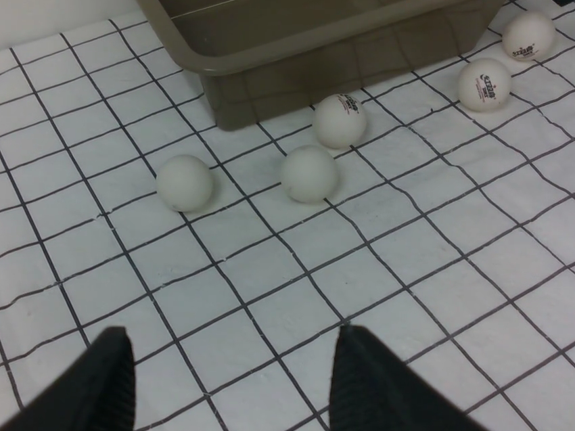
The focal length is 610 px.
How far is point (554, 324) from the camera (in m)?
0.371
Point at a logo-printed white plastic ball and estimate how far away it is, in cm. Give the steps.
Location: (530, 30)
Endpoints: (529, 11), (529, 60)
Apparent size = 60 - 11 = 49 px
Real size ≈ 3.9 cm
Distance from the camera = focal length · real size / apparent size = 610 · 3.9 / 49 = 48.6 cm
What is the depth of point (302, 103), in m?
0.492
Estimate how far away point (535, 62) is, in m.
0.526
